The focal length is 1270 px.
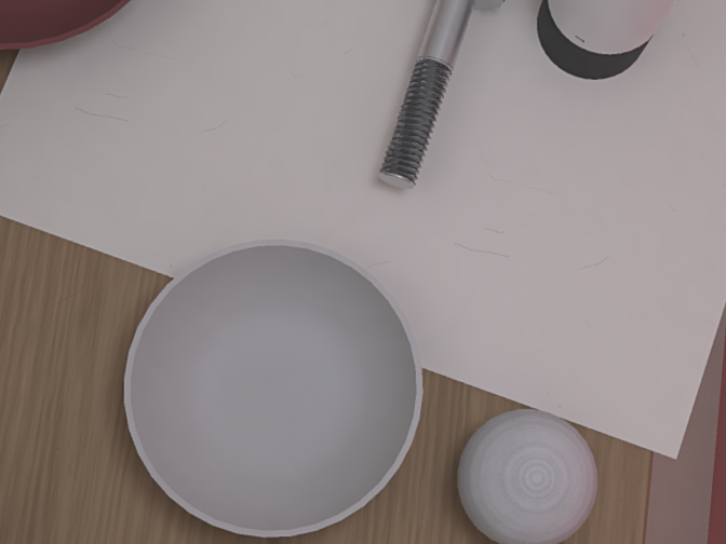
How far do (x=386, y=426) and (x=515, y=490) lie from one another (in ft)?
0.252

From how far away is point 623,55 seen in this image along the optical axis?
64.1 centimetres

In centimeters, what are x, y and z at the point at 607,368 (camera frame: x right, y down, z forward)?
(12.5, 4.9, 64.8)

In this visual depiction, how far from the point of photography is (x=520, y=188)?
2.178 ft

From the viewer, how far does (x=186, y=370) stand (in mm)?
634

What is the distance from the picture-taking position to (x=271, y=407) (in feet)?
2.096

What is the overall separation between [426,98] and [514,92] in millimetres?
60

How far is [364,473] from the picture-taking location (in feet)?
2.007

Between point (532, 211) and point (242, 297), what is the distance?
157 mm

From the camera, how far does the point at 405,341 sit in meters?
0.610

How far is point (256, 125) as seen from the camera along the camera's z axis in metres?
0.668

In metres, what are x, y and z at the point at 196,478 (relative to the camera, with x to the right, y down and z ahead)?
(-0.080, 0.100, 0.613)

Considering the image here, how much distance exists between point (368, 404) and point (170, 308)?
0.358ft

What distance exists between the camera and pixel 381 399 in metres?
0.627

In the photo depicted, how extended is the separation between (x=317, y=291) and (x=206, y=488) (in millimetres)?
110

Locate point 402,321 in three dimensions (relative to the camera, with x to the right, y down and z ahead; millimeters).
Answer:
(19, 24, 609)

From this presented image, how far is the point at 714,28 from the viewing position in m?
0.680
